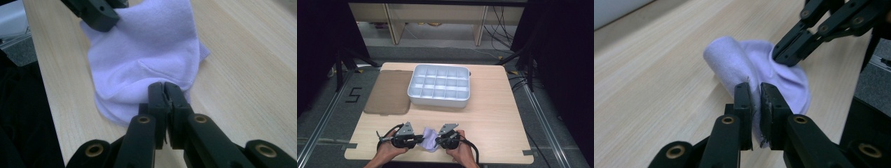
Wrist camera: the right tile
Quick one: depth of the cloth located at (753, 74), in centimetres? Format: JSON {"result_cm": 9.9}
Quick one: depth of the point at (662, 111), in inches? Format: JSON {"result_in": 5.3}
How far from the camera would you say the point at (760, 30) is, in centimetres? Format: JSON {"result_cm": 20.4}
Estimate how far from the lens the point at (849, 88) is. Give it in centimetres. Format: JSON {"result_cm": 17.3}
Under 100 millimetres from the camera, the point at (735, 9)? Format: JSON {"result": false}
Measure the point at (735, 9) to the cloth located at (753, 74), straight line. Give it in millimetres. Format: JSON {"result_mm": 162}
